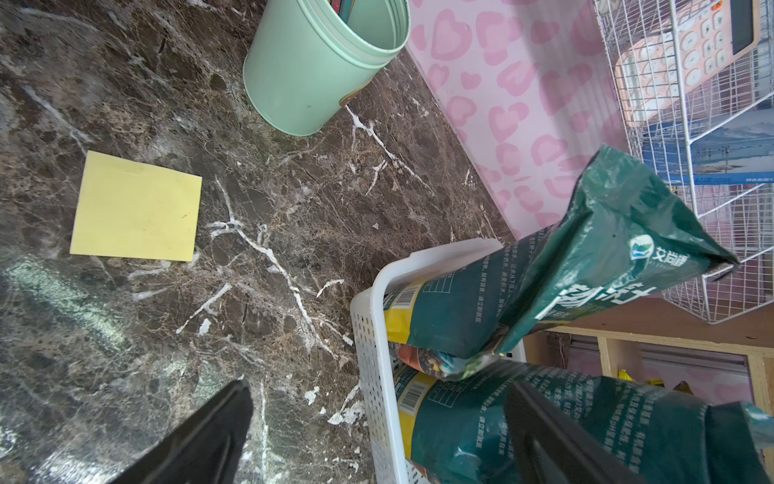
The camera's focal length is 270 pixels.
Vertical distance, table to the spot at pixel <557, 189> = 4.6 inches.
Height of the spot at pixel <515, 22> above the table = 6.2 inches.
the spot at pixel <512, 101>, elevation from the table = 4.3 inches.
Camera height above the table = 12.0 inches.
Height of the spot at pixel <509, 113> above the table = 3.8 inches.
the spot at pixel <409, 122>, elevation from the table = 0.0 inches.
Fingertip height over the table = 8.9 inches.
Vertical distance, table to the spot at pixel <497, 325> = 8.0 inches.
